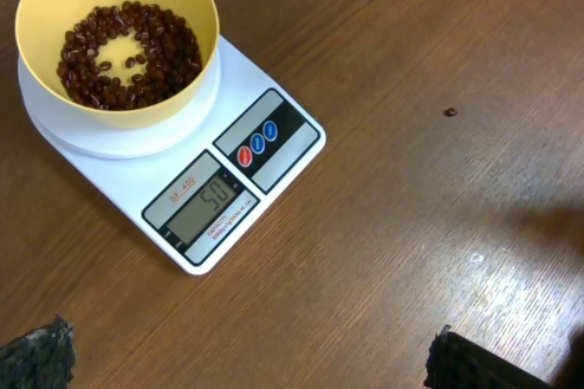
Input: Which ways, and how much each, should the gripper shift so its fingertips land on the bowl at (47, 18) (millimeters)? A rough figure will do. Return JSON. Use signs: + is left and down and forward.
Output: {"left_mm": 133, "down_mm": -77, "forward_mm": 201}
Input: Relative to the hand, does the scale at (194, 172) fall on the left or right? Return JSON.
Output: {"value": "left"}
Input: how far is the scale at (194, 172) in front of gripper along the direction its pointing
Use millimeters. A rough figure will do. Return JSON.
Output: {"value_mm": 193}
